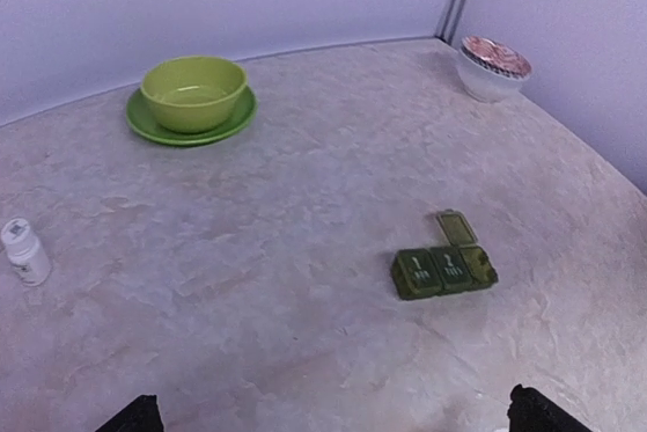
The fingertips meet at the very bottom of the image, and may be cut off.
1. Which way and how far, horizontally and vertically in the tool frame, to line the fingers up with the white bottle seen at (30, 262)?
Aligning the claw with the white bottle seen at (30, 262) in the tool frame takes 0.224 metres left and 0.051 metres down.
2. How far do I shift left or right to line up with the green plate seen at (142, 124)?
Maybe 0.198 metres left.
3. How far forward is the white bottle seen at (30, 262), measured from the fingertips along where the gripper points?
I'd say 0.145 metres.
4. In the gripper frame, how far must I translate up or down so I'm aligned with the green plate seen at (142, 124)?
The green plate seen at (142, 124) is 0.002 metres up.
